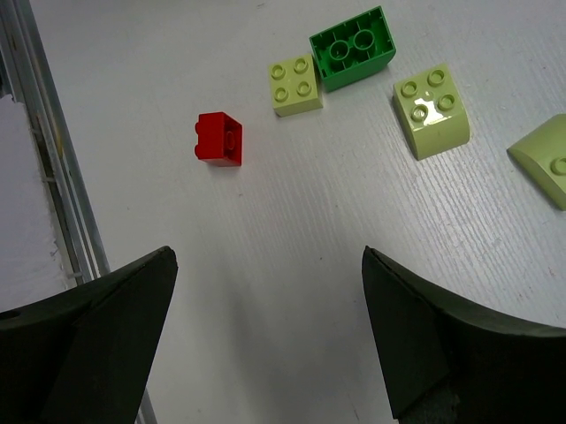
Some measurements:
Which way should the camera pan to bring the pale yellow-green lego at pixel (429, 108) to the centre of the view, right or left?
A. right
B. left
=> A. right
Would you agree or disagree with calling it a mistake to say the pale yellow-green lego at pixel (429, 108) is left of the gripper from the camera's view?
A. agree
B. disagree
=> A. agree
